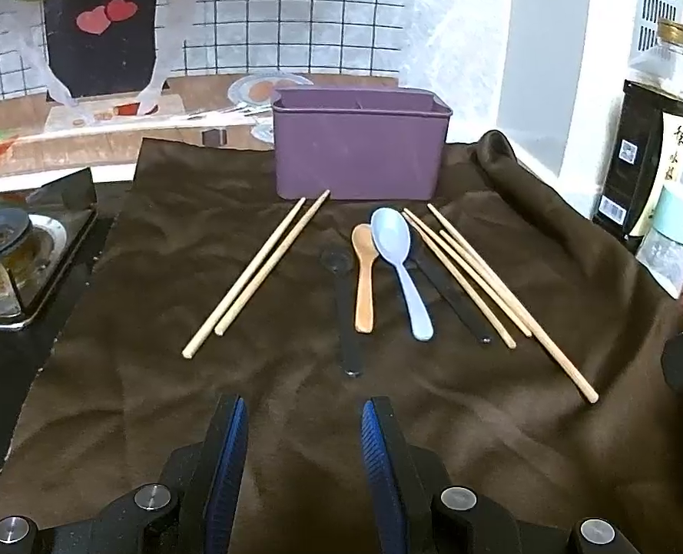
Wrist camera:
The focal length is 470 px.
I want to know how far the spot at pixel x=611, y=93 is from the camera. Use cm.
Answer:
I'd estimate 43.2cm.
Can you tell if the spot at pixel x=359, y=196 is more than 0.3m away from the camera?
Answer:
Yes.
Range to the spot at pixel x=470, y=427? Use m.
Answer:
It's 0.265m away.
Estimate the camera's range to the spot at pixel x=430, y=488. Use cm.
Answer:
Somewhere near 8.4cm.
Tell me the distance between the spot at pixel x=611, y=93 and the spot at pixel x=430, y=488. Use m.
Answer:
About 0.508m, straight-line.
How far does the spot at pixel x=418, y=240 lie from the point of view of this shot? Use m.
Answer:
Estimated at 0.450m.
